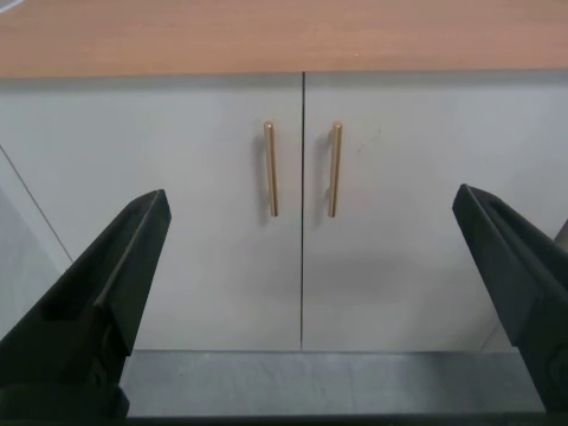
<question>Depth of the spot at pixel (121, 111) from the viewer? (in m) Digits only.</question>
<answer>0.422</answer>
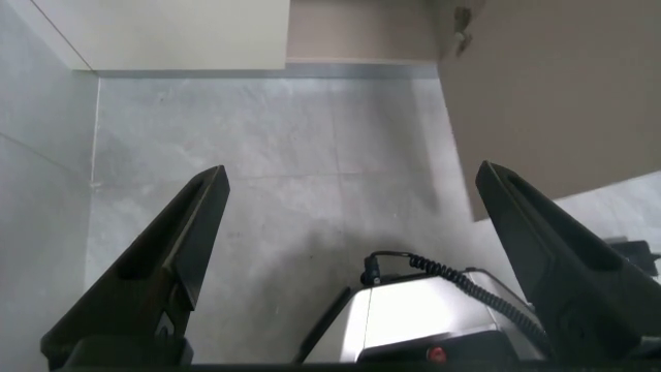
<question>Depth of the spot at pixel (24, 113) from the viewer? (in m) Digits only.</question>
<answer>0.506</answer>
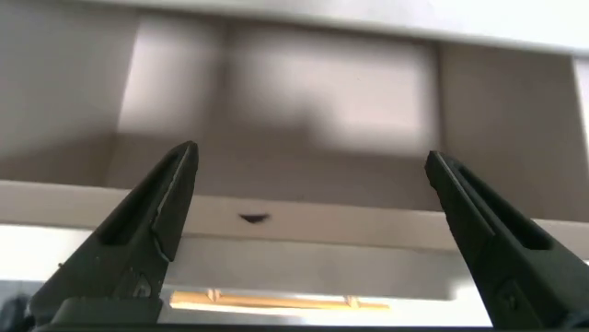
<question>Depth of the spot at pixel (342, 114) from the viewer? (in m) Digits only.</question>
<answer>0.296</answer>
